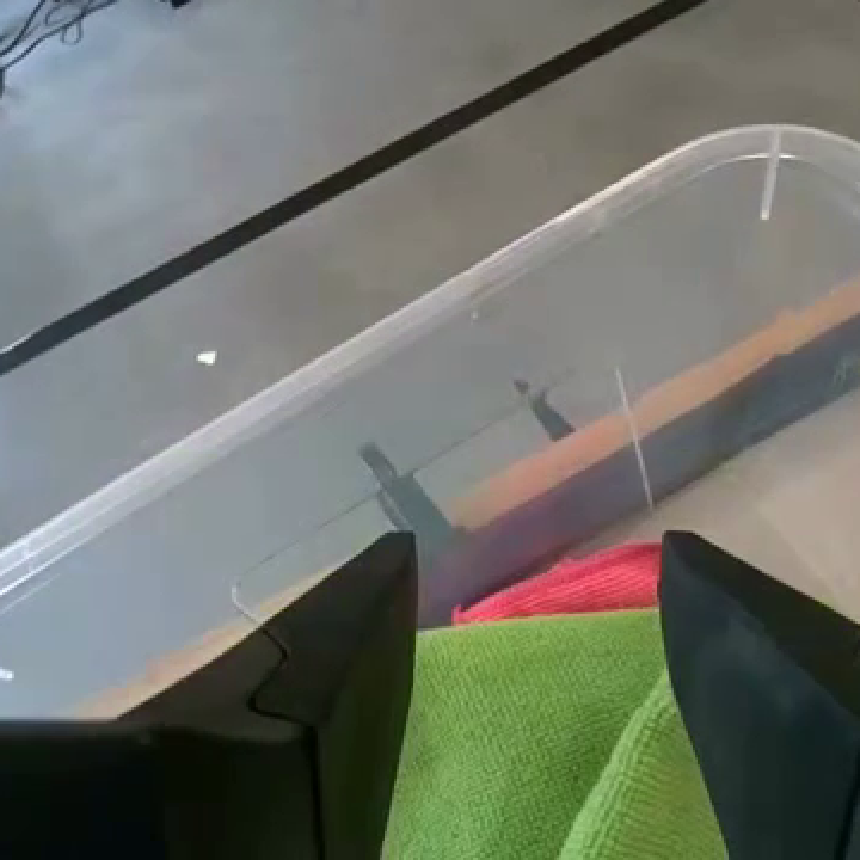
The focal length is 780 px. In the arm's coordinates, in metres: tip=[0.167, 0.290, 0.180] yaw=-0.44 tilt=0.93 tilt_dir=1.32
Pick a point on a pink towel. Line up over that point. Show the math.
Pink towel: at (596, 584)
Going straight down, the gripper lands at: (643, 772)
Gap right in the picture ≈ -0.008 m
Gap up in the picture ≈ 0.055 m
Picture right, in the arm's axes = (cos(yaw), sin(yaw)) = (cos(-0.44), sin(-0.44)) = (0.905, -0.426)
Picture up, in the arm's axes = (-sin(yaw), cos(yaw)) = (0.426, 0.905)
Move = gap right * picture right + gap up * picture up = -0.008 * (0.905, -0.426) + 0.055 * (0.426, 0.905) = (0.016, 0.053) m
New position = tip + move = (0.167, 0.290) + (0.016, 0.053) = (0.183, 0.343) m
Distance to move = sqrt(0.016^2 + 0.053^2) = 0.055 m
Lined up already (within 0.02 m)? 0.055 >= 0.02, so no
